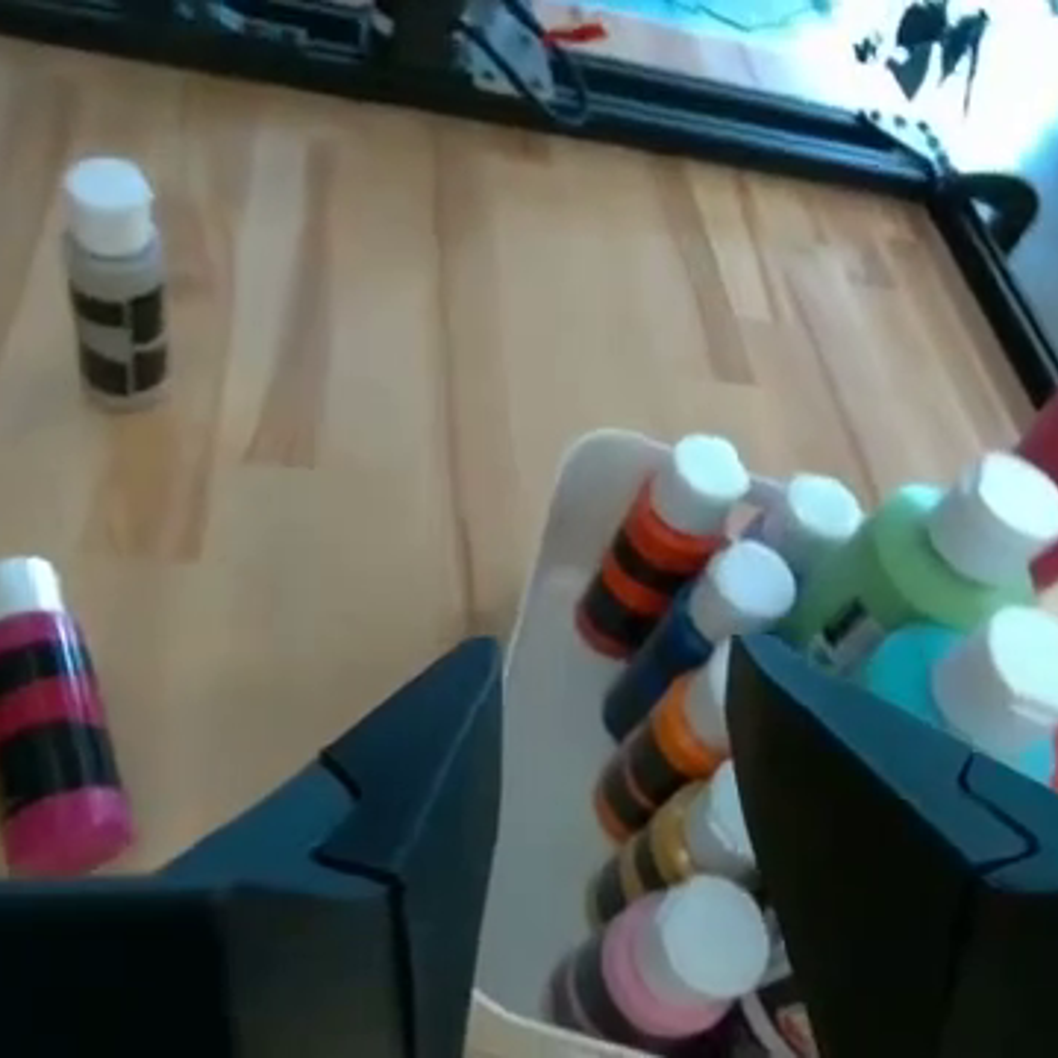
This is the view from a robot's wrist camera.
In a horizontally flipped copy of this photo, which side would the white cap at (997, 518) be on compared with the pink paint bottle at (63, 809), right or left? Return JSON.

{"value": "left"}

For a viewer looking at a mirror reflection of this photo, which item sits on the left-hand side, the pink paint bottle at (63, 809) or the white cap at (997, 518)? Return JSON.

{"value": "the white cap"}

